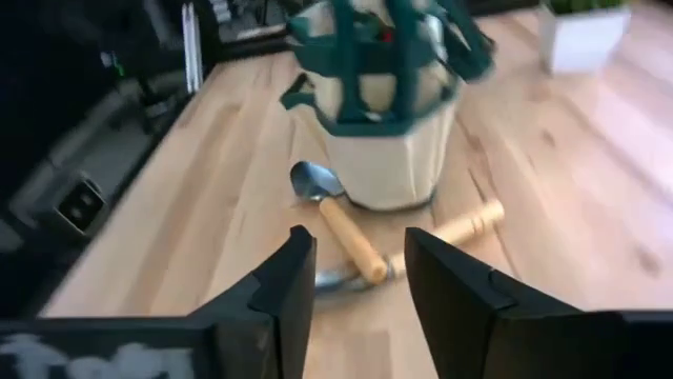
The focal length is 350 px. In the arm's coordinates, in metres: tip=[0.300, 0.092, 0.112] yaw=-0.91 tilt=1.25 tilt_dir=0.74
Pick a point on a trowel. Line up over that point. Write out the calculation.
Trowel: at (335, 217)
Going straight down, the gripper lands: below the image
Gap right in the image ≈ -0.034 m
Gap up in the image ≈ 0.127 m
Image right, in the arm's axes = (cos(yaw), sin(yaw)) = (cos(-0.91), sin(-0.91)) = (0.614, -0.790)
Image up, in the arm's axes = (-sin(yaw), cos(yaw)) = (0.790, 0.614)
Move = gap right * image right + gap up * image up = -0.034 * (0.614, -0.790) + 0.127 * (0.790, 0.614) = (0.079, 0.105) m
New position = tip + move = (0.300, 0.092) + (0.079, 0.105) = (0.379, 0.197) m
Distance to move = sqrt(0.079^2 + 0.105^2) = 0.131 m
Lined up already (within 0.02 m)? 0.131 >= 0.02, so no
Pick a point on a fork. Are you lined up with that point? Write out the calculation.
Fork: at (470, 224)
Going straight down, the gripper lands: below the image
Gap right in the image ≈ 0.064 m
Gap up in the image ≈ 0.104 m
Image right, in the arm's axes = (cos(yaw), sin(yaw)) = (cos(-0.91), sin(-0.91)) = (0.614, -0.790)
Image up, in the arm's axes = (-sin(yaw), cos(yaw)) = (0.790, 0.614)
Move = gap right * image right + gap up * image up = 0.064 * (0.614, -0.790) + 0.104 * (0.790, 0.614) = (0.121, 0.013) m
New position = tip + move = (0.300, 0.092) + (0.121, 0.013) = (0.421, 0.105) m
Distance to move = sqrt(0.121^2 + 0.013^2) = 0.122 m
Lined up (within 0.02 m)? 0.122 >= 0.02, so no
